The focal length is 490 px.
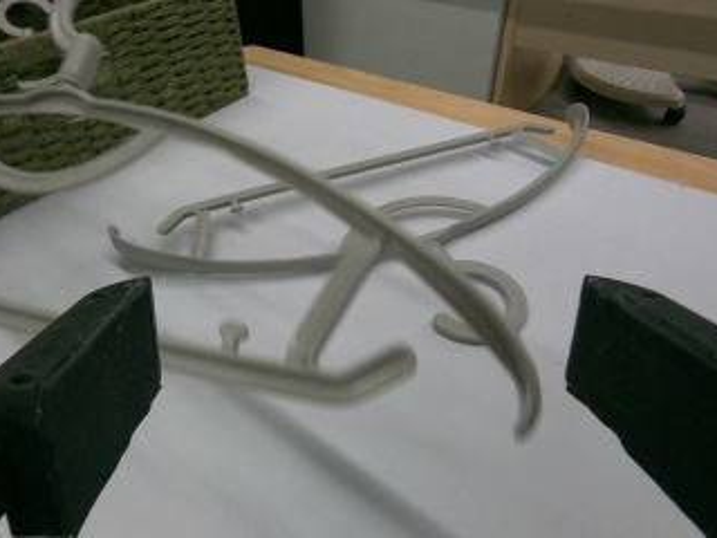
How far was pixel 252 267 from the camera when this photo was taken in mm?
324

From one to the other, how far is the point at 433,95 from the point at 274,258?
12.84 inches

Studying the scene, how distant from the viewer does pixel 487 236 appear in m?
0.353

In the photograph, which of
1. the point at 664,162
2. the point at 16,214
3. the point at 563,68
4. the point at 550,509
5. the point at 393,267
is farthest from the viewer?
the point at 563,68

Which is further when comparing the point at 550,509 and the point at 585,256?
the point at 585,256

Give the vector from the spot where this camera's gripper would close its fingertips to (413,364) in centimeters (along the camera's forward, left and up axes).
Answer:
(15.1, -2.9, -4.5)

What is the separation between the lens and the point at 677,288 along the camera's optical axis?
12.37 inches

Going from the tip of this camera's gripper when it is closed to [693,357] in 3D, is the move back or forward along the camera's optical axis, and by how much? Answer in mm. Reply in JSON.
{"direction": "back", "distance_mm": 41}

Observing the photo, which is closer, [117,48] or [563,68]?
[117,48]

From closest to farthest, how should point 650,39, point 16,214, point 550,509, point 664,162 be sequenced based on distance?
point 550,509 → point 16,214 → point 664,162 → point 650,39

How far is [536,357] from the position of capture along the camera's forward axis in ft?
0.909

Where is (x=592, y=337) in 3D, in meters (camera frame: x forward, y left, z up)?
(0.092, -0.042, -0.012)

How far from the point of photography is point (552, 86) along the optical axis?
191.2 centimetres

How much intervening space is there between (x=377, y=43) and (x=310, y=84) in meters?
1.207

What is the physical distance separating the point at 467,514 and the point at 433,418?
4.8 centimetres

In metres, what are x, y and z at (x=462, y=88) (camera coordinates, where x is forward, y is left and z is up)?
(1.560, -0.324, 0.568)

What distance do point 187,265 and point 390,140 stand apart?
9.13 inches

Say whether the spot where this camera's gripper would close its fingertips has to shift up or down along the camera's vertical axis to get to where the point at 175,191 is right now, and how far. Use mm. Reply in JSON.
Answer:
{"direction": "up", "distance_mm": 73}

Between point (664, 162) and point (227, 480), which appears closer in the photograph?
point (227, 480)

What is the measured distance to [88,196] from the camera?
40.3 centimetres

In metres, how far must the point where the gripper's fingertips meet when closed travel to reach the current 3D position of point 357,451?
0.149

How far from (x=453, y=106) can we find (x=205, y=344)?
0.388 m

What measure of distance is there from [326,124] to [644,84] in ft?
5.258

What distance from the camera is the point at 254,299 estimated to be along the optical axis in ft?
1.021

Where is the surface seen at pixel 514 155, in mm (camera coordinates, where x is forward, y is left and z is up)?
(431, -133, 98)

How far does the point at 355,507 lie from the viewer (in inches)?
8.57

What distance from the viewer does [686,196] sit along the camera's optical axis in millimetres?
383
